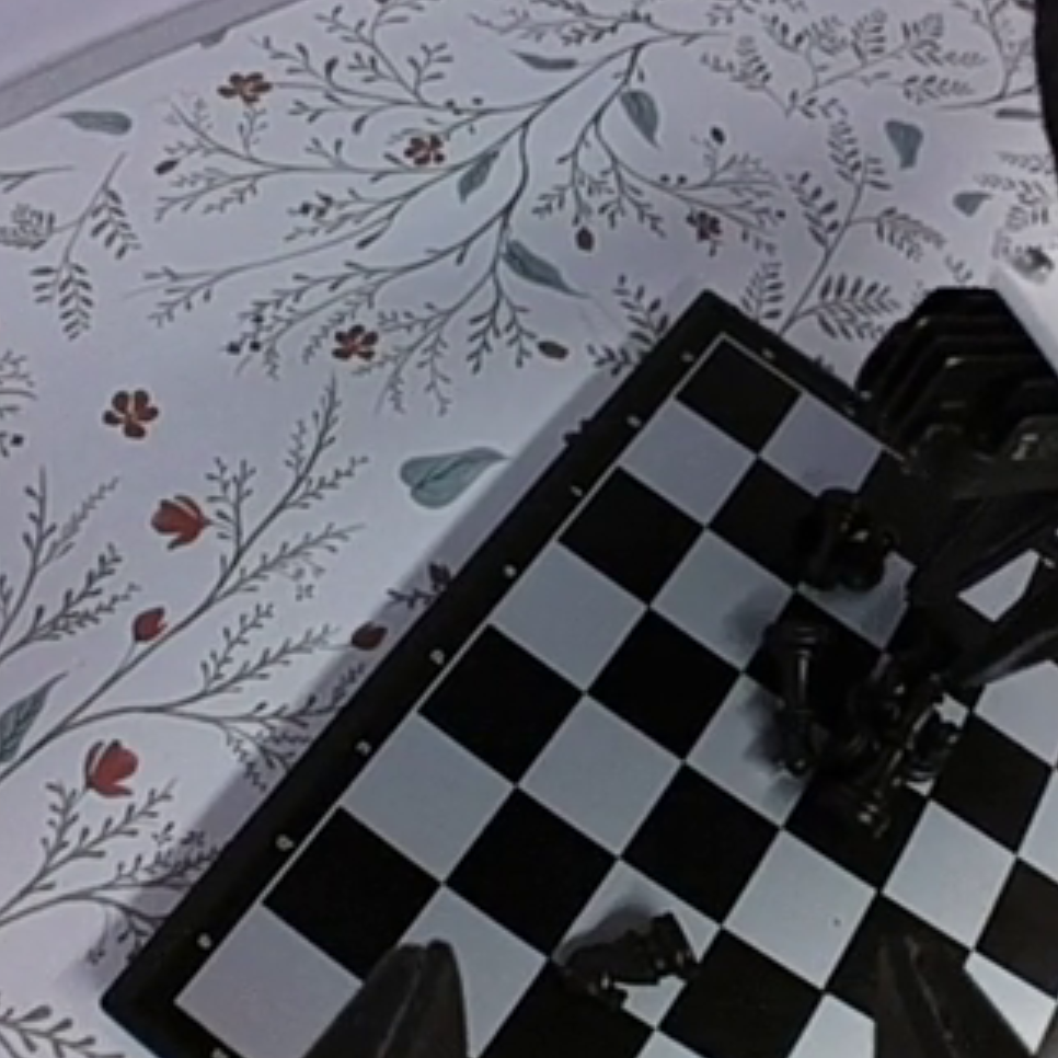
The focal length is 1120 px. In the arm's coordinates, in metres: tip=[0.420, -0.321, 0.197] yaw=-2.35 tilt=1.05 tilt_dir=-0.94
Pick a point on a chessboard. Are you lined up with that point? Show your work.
Chessboard: at (550, 773)
Spot straight below the gripper: (470, 1042)
Error right in the picture ~ 0.015 m
Error up in the picture ~ 0.068 m
Picture right, in the arm's axes = (cos(yaw), sin(yaw)) = (cos(-2.35), sin(-2.35)) = (-0.703, -0.711)
Picture up, in the arm's axes = (-sin(yaw), cos(yaw)) = (0.711, -0.703)
Move = error right * picture right + error up * picture up = 0.015 * (-0.703, -0.711) + 0.068 * (0.711, -0.703) = (0.038, -0.058) m
Target = tip + move = (0.420, -0.321) + (0.038, -0.058) = (0.458, -0.379) m
Length of the move = sqrt(0.038**2 + (-0.058)**2) = 0.069 m
Lined up (within 0.02 m)? 0.069 >= 0.02, so no
